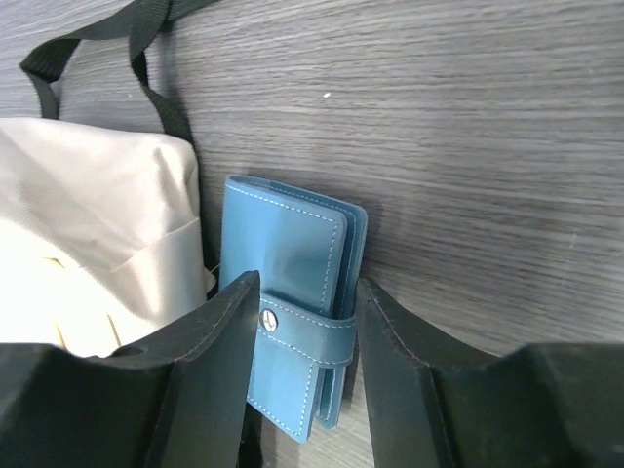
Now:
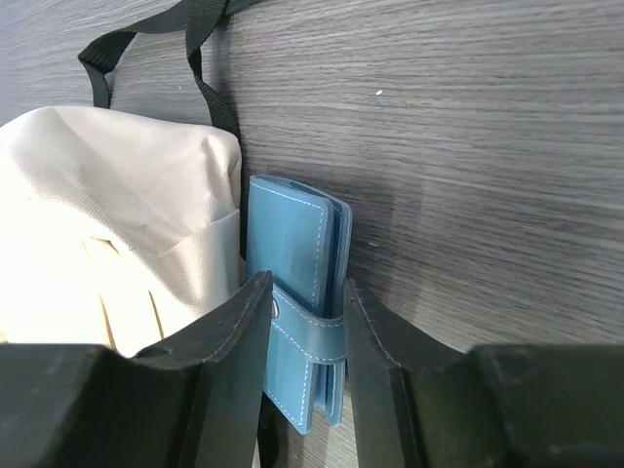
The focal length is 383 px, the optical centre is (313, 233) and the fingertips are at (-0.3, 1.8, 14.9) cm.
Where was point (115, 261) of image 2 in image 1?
[64, 280]
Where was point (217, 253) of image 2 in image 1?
[176, 264]
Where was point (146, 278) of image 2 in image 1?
[99, 294]
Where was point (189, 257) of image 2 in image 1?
[145, 271]
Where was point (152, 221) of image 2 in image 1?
[103, 236]
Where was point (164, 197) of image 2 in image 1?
[116, 210]
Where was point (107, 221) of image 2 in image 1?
[53, 239]
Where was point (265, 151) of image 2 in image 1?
[219, 158]
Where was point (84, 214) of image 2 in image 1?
[28, 232]
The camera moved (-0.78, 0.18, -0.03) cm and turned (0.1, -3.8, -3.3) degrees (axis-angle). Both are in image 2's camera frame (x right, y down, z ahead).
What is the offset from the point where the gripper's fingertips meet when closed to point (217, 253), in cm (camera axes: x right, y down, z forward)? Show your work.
Same point in image 1: (176, 264)
Lens distortion: small, but there's too little parallax to triangulate reliably
Depth ≈ 17.4 cm
Right of the camera = (x − centre x) × depth ÷ focal length = (217 − 313) × 17.4 ÷ 383 = -4.4 cm
Down from the camera = (y − centre y) × depth ÷ focal length = (253 − 233) × 17.4 ÷ 383 = 0.9 cm
From the fingertips = (right, down, depth) − fingertips = (-4.4, 0.9, 17.4) − (-0.3, 1.8, 14.9) = (-4.1, -0.9, 2.5) cm
Between the fingers? no
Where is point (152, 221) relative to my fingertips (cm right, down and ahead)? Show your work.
Same point in image 1: (103, 236)
Lens distortion: small
Without the rotation = (103, 236) rotated by (-0.1, 3.8, 3.3) degrees = (135, 226)
Parallax in x = 135 − 152 = -17 px
Pixels from centre = 135 − 313 = -178 px
Depth = (focal length × move right − pixels from centre × move ahead) ÷ parallax = (383 × (-0.78) − (-178) × (-0.03)) ÷ (-17) = (-298.74 − 5.34) ÷ (-17) = -304.08 ÷ (-17) = 17.9 cm
Right of the camera = (x − centre x) × depth ÷ focal length = (152 − 313) × 17.9 ÷ 383 = -7.5 cm
Down from the camera = (y − centre y) × depth ÷ focal length = (221 − 233) × 17.9 ÷ 383 = -0.6 cm
From the fingertips = (right, down, depth) − fingertips = (-7.5, -0.6, 17.9) − (-0.3, 1.8, 14.9) = (-7.2, -2.4, 3.0) cm
Between the fingers? no
